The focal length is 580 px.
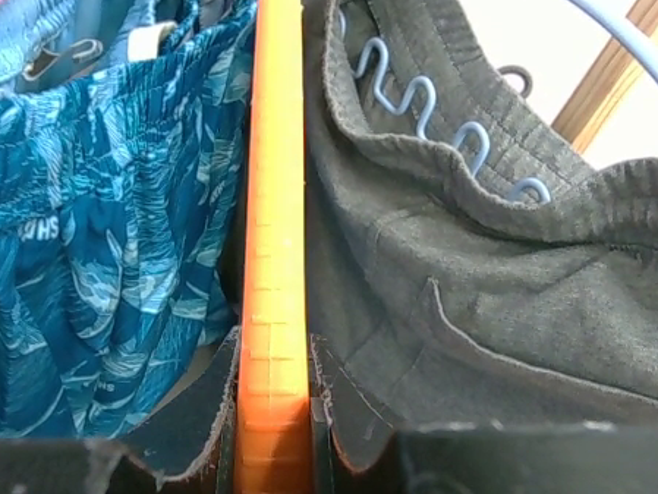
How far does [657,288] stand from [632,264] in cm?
1.4

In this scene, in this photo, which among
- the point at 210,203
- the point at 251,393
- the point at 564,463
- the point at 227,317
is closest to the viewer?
the point at 564,463

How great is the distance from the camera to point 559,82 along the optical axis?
1.135 feet

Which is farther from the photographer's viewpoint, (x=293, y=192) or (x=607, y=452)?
(x=293, y=192)

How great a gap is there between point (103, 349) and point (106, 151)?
4.41 inches

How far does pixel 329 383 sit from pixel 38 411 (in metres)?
0.214

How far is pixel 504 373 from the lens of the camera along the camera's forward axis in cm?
27.7

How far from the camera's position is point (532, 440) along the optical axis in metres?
0.035

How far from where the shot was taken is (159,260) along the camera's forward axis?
0.989ft

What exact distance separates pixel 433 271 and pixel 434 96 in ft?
0.363

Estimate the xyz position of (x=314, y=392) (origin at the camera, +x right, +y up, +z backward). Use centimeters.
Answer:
(-0.3, -2.7, -10.7)

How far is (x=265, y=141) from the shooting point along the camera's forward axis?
0.402 ft

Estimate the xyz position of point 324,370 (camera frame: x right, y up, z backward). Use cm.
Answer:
(-0.1, -2.6, -12.0)

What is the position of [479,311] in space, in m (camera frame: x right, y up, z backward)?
(0.073, -0.032, -0.283)

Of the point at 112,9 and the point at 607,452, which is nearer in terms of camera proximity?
the point at 607,452

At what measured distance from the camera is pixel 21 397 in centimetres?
23.7

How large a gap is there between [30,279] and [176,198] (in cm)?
13.9

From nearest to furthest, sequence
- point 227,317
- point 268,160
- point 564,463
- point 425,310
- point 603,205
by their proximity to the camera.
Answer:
point 564,463 → point 268,160 → point 603,205 → point 425,310 → point 227,317

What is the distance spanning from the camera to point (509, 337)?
0.899 ft

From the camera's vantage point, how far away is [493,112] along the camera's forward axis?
328mm

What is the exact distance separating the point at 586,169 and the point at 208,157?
0.777 feet

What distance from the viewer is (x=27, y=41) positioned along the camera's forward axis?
0.254 meters

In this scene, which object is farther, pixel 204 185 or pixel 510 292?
pixel 204 185
